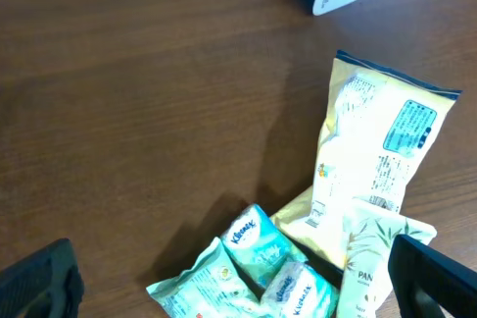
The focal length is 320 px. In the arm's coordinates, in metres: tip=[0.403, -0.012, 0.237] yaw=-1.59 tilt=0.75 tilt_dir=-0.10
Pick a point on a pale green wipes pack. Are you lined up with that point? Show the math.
Pale green wipes pack: pixel (207, 292)
Where the gripper would land if it went straight down: (216, 243)
Error right in the image ≈ -0.007 m
Error up in the image ≈ -0.043 m
Image right, in the arm's axes = (cos(yaw), sin(yaw)) = (cos(-1.59), sin(-1.59)) = (-0.019, -1.000)
Image up, in the arm's axes = (-sin(yaw), cos(yaw)) = (1.000, -0.019)
Move = error right × image right + error up × image up = -0.007 × (-0.019, -1.000) + (-0.043) × (1.000, -0.019) = (-0.043, 0.008) m
Goal = tip + move = (0.403, -0.012) + (-0.043, 0.008) = (0.360, -0.004) m
Distance to move = √((-0.043)² + 0.008²) = 0.044 m
Lined up (within 0.02 m)? 0.044 ≥ 0.02, so no
